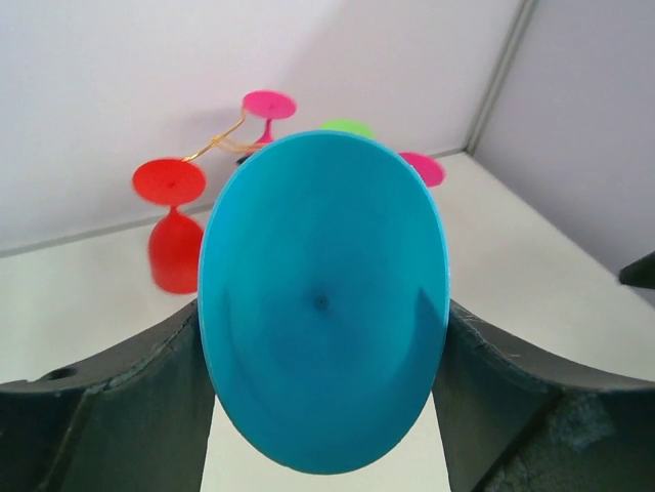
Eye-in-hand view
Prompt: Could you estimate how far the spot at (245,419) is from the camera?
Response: 108 millimetres

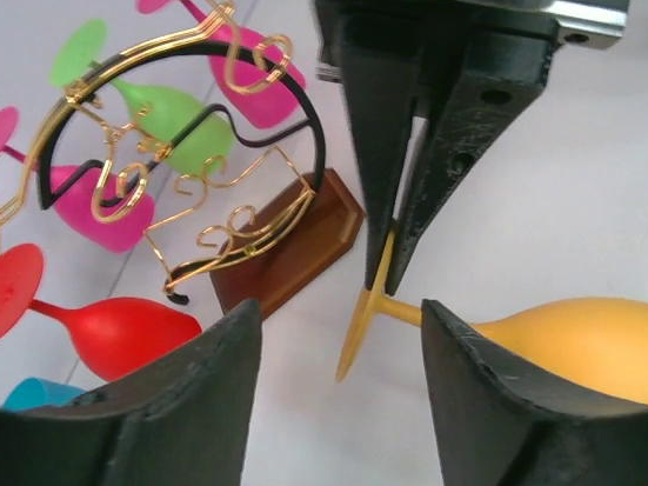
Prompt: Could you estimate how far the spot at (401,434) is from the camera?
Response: 407 millimetres

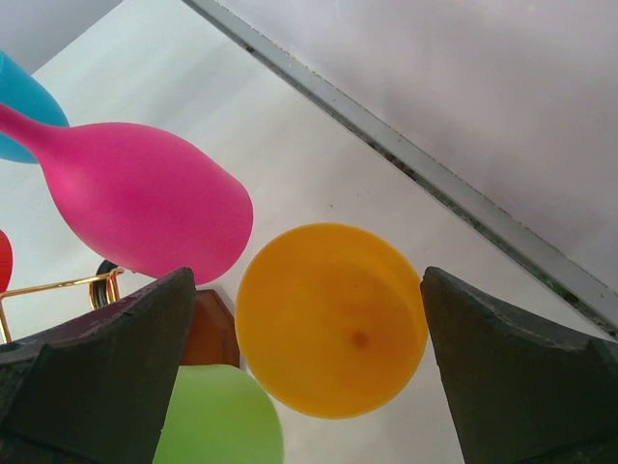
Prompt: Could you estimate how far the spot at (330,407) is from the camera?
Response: 150 millimetres

